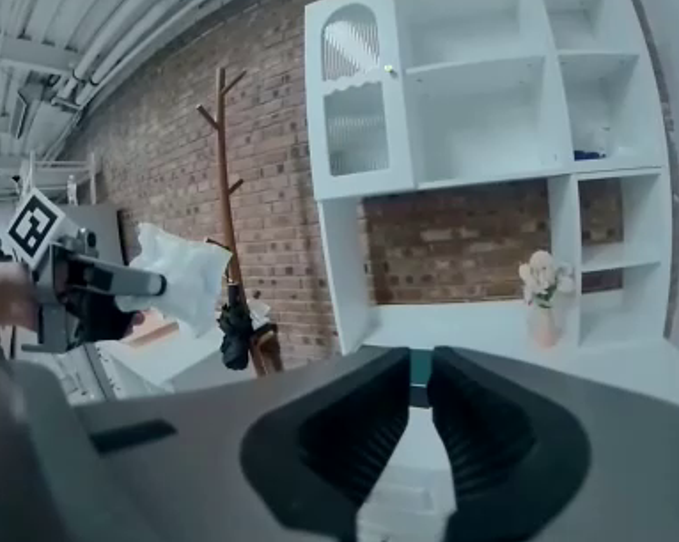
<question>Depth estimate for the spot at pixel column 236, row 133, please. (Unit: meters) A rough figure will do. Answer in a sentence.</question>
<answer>The distance from the camera to the spot at pixel column 236, row 133 is 1.25 meters.</answer>
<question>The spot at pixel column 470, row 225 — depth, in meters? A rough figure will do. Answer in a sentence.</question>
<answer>The depth of the spot at pixel column 470, row 225 is 0.88 meters.</answer>
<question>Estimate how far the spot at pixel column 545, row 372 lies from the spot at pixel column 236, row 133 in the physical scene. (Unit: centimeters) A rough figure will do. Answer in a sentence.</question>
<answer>The spot at pixel column 236, row 133 and the spot at pixel column 545, row 372 are 150 centimeters apart.</answer>
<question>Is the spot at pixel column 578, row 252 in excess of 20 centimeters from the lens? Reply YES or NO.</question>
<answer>YES.</answer>
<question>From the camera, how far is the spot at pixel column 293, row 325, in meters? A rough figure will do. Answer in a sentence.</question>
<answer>The range from the camera to the spot at pixel column 293, row 325 is 1.39 meters.</answer>
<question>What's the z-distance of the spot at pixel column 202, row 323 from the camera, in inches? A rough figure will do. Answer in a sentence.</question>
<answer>The camera is separated from the spot at pixel column 202, row 323 by 14 inches.</answer>
